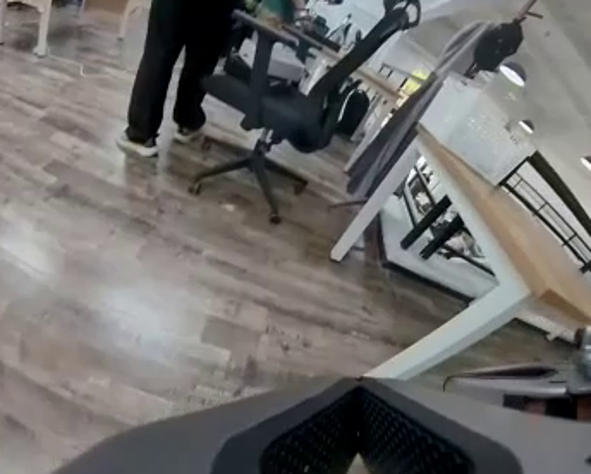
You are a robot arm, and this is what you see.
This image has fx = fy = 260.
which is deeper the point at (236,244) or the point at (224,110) The point at (224,110)
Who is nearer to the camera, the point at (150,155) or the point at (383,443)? The point at (383,443)
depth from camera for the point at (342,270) 126 cm
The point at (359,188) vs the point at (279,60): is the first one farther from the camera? Yep
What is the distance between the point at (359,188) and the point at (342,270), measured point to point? 46 cm
